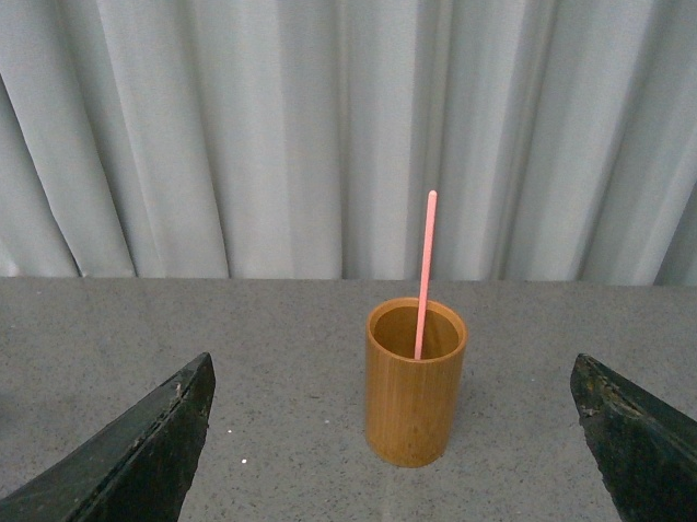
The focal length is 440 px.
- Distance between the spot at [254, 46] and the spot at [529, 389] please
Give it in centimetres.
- Roughly 49.3 centimetres.
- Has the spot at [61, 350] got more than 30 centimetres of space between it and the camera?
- Yep.
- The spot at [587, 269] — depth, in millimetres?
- Roughly 687 millimetres.
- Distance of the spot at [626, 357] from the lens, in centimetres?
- Roughly 50.8 centimetres.
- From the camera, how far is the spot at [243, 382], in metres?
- Roughly 0.477 metres.
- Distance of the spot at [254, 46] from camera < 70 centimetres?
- Yep.
